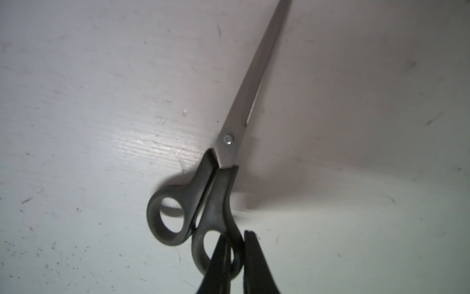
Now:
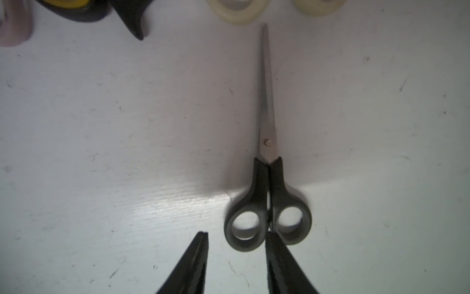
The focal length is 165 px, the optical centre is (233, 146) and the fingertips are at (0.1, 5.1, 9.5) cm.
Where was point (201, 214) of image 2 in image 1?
[143, 175]
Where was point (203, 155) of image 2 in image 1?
[160, 106]
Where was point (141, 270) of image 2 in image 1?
[61, 207]
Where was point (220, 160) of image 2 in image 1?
[181, 122]
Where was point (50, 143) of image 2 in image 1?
out of view
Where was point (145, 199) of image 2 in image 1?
[74, 131]
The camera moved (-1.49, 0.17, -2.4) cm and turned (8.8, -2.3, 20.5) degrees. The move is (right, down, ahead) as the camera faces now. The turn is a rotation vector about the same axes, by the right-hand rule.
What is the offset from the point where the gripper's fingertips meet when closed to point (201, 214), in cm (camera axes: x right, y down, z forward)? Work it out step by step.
Same point in image 1: (143, 175)
Lens distortion: small
Without the rotation = (143, 175) rotated by (-8.8, 2.3, -20.5) degrees = (168, 231)
Disparity in x = 168 - 201 = -33 px
Pixels from centre = 168 - 233 = -65 px
Depth = (focal length * move right - pixels from centre * move ahead) / disparity = (165 * (-1.49) - (-65) * (-2.4)) / (-33) = (-245.85 - 156) / (-33) = -401.85 / (-33) = 12.2 cm
Right of the camera ~ -2.4 cm
Down from the camera ~ 4.7 cm
Offset = (right, down, depth) - fingertips = (-2.4, 4.7, 12.2) - (0.1, 5.1, 9.5) = (-2.5, -0.4, 2.7) cm
If I closed now, would that point be between the fingertips? no
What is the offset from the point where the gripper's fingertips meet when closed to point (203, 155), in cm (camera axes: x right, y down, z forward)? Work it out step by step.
Same point in image 1: (160, 106)
Lens distortion: small
Without the rotation = (160, 106) rotated by (-8.8, 2.3, -20.5) degrees = (164, 158)
Disparity in x = 164 - 203 = -39 px
Pixels from centre = 164 - 233 = -69 px
Depth = (focal length * move right - pixels from centre * move ahead) / disparity = (165 * (-1.49) - (-69) * (-2.4)) / (-39) = (-245.85 - 165.6) / (-39) = -411.45 / (-39) = 10.5 cm
Right of the camera = (x - centre x) * depth / focal length = (203 - 233) * 10.5 / 165 = -1.9 cm
Down from the camera = (y - centre y) * depth / focal length = (155 - 146) * 10.5 / 165 = 0.6 cm
Offset = (right, down, depth) - fingertips = (-1.9, 0.6, 10.5) - (0.1, 5.1, 9.5) = (-2.0, -4.5, 1.0) cm
If I closed now, would that point be between the fingertips? no
